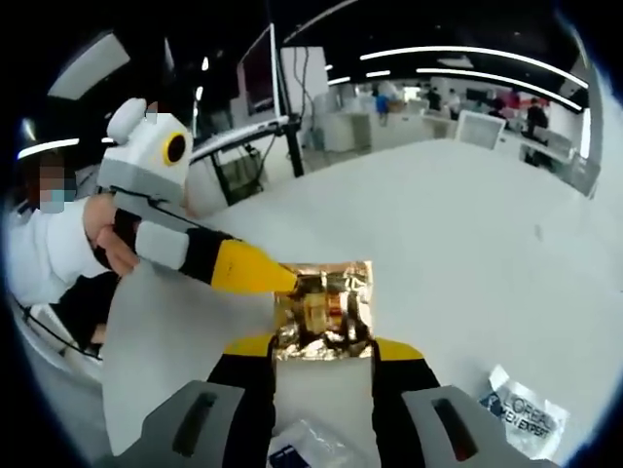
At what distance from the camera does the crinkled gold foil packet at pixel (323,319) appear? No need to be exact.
about 11 cm
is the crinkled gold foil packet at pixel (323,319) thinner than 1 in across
no
